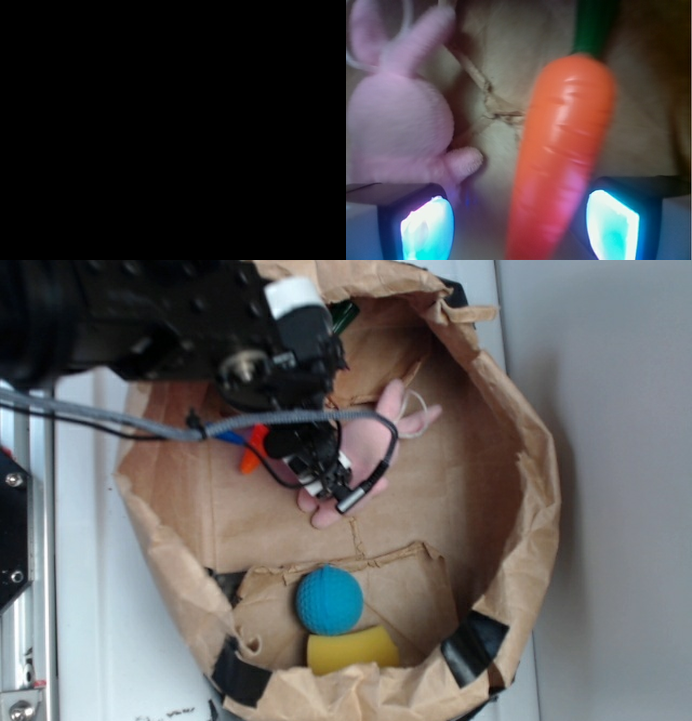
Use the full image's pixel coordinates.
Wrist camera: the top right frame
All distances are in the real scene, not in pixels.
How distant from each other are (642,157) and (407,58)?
0.106m

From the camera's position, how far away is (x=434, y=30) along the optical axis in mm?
68

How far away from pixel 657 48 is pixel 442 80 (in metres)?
0.097

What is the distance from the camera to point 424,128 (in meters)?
0.063

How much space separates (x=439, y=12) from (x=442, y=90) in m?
0.033

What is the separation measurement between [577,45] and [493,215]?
8.0cm

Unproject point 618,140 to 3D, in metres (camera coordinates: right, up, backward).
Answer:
(0.049, -0.003, -0.078)

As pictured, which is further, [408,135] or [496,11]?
[496,11]

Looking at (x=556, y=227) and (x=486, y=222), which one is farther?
(x=486, y=222)

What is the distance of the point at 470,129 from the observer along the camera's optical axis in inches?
3.29

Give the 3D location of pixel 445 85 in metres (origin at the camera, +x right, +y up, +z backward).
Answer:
(-0.031, 0.023, -0.086)

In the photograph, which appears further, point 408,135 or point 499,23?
point 499,23

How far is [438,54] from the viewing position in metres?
0.087

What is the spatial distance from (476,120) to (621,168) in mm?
69

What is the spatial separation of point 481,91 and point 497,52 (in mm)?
20

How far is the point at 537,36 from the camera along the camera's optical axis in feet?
0.273

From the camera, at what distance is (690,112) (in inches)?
2.60

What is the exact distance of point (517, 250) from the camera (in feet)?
0.199

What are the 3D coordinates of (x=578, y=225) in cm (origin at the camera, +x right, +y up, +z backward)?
(3.0, -4.1, -7.6)

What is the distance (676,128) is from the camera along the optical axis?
0.234 ft

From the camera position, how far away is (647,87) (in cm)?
7.5
